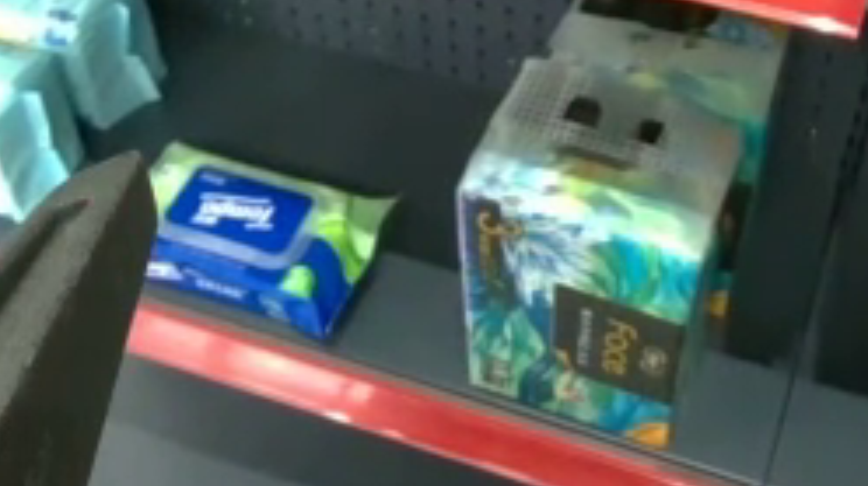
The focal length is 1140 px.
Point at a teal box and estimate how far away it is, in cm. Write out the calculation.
Position in the image: (603, 166)
Edges: (461, 205), (705, 282)
Size in the image = sqrt((705 - 461)^2 + (282 - 205)^2) = 256 px
Real size ≈ 13.4 cm
Distance = focal length * real size / size in the image = 1140 * 13.4 / 256 = 59.7 cm
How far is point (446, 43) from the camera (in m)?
0.90
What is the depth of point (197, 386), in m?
1.14
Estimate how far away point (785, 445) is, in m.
0.72
